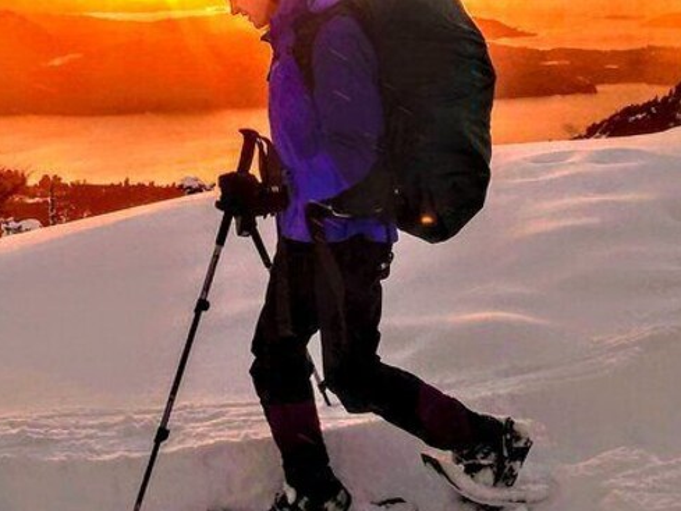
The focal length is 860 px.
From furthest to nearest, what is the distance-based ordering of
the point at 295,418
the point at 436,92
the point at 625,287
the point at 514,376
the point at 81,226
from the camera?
the point at 81,226
the point at 625,287
the point at 514,376
the point at 295,418
the point at 436,92

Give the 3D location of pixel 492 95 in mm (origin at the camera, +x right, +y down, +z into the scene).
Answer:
(485, -516, 2830)

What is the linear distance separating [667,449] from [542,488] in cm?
75

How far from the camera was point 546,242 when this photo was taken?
20.6ft

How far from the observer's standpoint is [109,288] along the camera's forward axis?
6309mm

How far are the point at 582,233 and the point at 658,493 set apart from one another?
3.40 metres

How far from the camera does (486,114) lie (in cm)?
281

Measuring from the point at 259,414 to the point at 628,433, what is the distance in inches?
64.7

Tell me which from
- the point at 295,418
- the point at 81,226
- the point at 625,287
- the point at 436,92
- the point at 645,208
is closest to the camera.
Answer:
the point at 436,92

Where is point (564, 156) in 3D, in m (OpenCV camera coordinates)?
(2.43, -1.08, 9.66)

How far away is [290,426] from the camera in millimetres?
3276

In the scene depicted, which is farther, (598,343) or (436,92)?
(598,343)

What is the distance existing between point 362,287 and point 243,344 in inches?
92.2

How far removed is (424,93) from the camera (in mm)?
2719

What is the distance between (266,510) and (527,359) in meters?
1.73

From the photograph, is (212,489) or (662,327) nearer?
(212,489)

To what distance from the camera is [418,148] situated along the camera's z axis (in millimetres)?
2729

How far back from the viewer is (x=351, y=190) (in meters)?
2.79

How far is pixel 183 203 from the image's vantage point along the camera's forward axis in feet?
29.1

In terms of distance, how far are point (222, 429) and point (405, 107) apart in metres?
1.85

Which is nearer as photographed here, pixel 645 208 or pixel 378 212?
pixel 378 212

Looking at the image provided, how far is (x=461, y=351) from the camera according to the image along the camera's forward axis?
472cm

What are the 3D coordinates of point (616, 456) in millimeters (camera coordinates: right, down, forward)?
(1081, 791, 3502)
